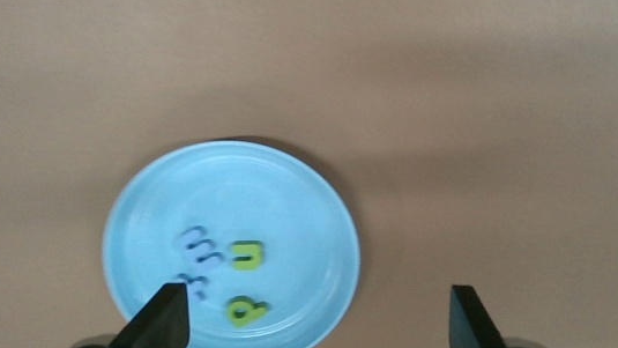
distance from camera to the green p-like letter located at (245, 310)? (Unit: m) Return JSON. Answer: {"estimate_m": 0.388}
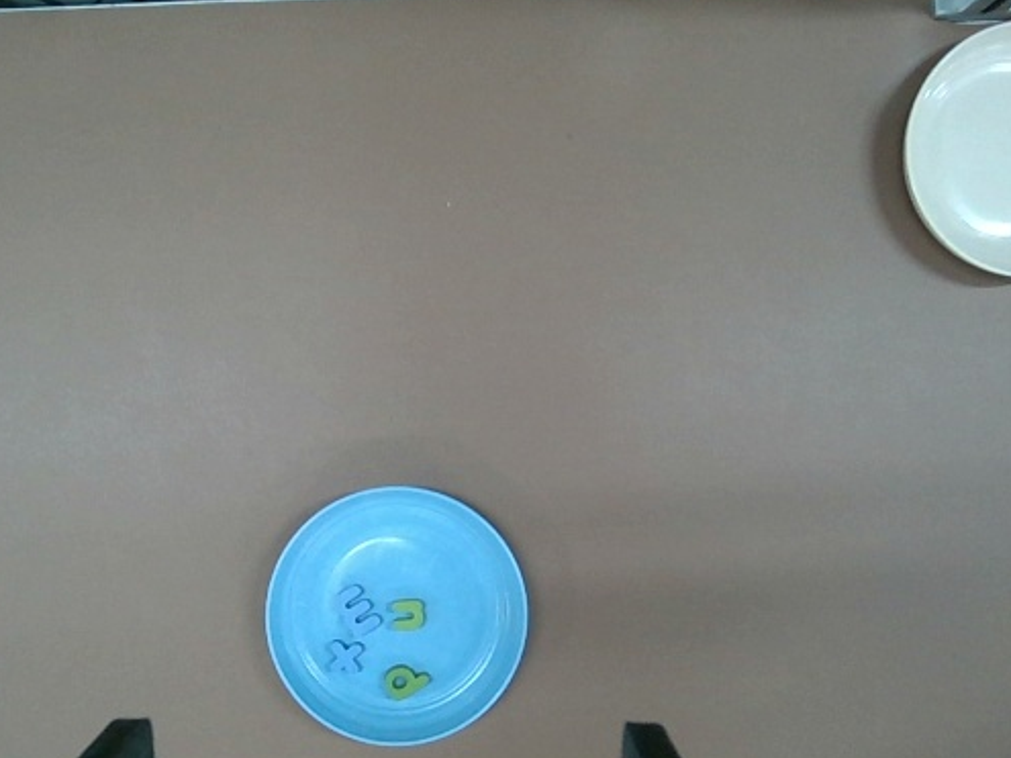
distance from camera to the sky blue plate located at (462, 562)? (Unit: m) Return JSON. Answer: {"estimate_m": 0.625}
